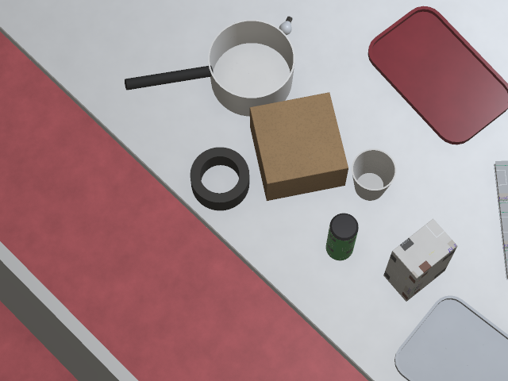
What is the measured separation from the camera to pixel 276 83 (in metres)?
2.499

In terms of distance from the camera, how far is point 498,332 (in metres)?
2.324

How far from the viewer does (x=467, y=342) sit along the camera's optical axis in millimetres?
2318

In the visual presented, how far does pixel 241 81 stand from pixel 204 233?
65.5cm

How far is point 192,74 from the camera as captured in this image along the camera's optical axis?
7.875ft

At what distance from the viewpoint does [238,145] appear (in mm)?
2457

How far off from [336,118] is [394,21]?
0.307 meters

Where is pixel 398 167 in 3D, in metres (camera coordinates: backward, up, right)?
(-2.441, 0.046, 0.284)

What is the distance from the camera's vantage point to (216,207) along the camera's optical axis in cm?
239.4

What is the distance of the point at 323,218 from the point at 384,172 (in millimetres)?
148

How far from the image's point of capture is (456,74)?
250.7cm

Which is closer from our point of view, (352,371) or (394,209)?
(394,209)

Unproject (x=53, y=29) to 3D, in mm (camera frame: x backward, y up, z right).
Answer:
(-2545, 330, -412)

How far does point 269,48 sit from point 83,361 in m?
0.754

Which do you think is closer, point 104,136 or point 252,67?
point 252,67

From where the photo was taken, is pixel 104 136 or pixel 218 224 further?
pixel 104 136

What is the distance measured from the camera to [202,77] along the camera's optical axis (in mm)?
2411
